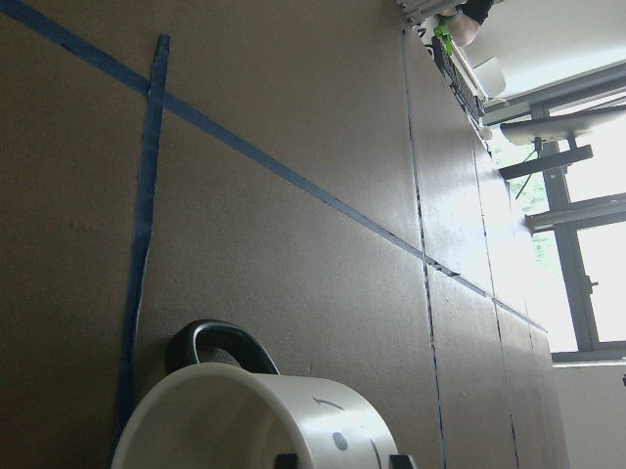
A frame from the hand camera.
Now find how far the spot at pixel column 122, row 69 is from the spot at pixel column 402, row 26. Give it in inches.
roughly 21.2 in
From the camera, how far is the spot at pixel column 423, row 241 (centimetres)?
roughly 57.0 cm
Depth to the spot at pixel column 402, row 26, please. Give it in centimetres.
roughly 66.0 cm
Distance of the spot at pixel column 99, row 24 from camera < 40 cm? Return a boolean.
true
